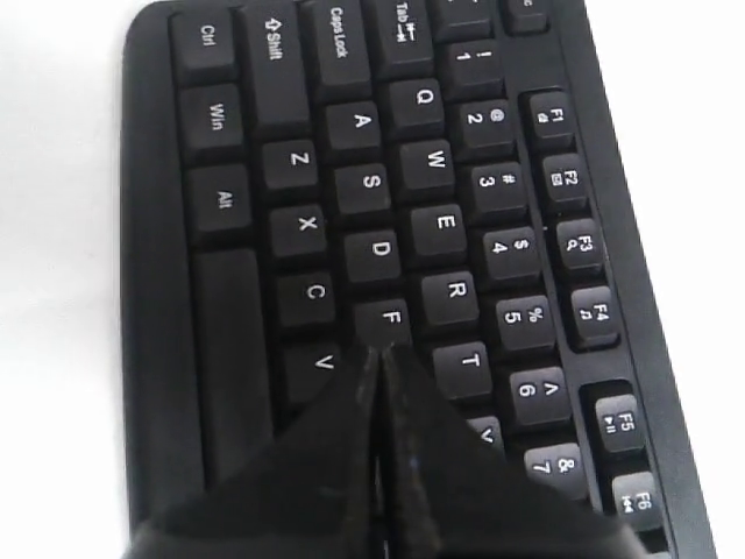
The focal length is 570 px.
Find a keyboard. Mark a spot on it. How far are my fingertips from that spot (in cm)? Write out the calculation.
Where the fingertips would meet: pixel (378, 417), depth ≈ 12.0 cm
Keyboard: pixel (368, 171), depth ≈ 15.8 cm
Ahead = object depth - fingertip depth = 15.8 - 12.0 = 3.8 cm
Right of the fingertips ≈ -0.2 cm
Down from the fingertips ≈ -5.7 cm
Straight-line distance = sqrt(ahead^2 + right^2 + down^2) = sqrt(3.8^2 + (-0.2)^2 + (-5.7)^2) = 6.9 cm
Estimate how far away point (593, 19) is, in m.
0.19
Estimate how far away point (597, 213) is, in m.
0.16
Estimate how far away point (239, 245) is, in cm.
15.4
